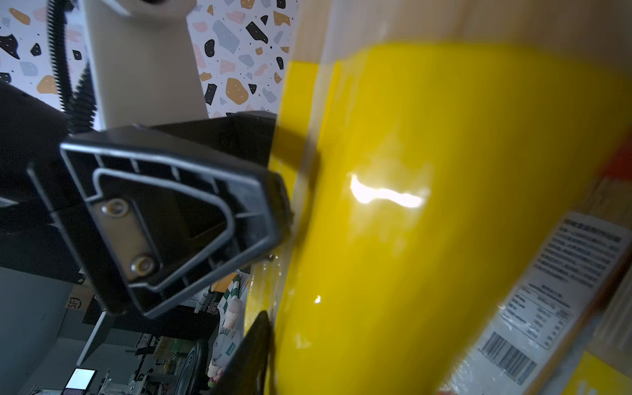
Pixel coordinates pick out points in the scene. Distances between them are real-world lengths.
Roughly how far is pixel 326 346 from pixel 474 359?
0.20 metres

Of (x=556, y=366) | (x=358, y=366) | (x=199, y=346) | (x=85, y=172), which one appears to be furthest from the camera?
(x=199, y=346)

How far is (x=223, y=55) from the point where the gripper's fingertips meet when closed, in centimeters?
66.9

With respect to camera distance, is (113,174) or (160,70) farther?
(160,70)

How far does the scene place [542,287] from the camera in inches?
6.44

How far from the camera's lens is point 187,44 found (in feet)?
0.35

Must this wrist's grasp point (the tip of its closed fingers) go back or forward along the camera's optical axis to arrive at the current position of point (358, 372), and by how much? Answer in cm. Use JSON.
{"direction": "back", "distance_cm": 4.3}

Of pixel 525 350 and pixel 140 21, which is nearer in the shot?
pixel 140 21

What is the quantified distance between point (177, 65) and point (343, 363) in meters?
0.13

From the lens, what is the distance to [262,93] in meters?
0.63

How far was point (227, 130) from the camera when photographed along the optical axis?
0.12m

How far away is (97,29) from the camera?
3.25 inches

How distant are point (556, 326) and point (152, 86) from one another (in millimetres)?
282

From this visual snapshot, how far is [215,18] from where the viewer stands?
55.3 cm

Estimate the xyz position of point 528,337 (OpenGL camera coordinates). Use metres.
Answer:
(0.160, -0.098, -0.162)

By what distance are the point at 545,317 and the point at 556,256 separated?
4.3 cm

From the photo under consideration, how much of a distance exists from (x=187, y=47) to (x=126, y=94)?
3.5cm

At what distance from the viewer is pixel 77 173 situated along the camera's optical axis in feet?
0.23

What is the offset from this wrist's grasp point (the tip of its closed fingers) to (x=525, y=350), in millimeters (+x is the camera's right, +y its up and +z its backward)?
(159, -56, -67)

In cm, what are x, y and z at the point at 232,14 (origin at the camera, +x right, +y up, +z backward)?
(-19.6, 42.7, -55.7)

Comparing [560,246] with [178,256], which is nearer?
[178,256]

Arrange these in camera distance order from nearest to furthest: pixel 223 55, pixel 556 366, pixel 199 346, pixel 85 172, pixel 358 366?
1. pixel 358 366
2. pixel 85 172
3. pixel 556 366
4. pixel 223 55
5. pixel 199 346

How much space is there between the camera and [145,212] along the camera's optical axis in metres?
0.08

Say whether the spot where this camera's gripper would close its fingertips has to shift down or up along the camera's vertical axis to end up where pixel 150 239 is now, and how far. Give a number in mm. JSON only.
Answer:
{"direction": "up", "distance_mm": 35}

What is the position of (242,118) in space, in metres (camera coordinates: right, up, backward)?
(-0.036, 0.037, -0.115)

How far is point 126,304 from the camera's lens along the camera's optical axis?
0.09 m
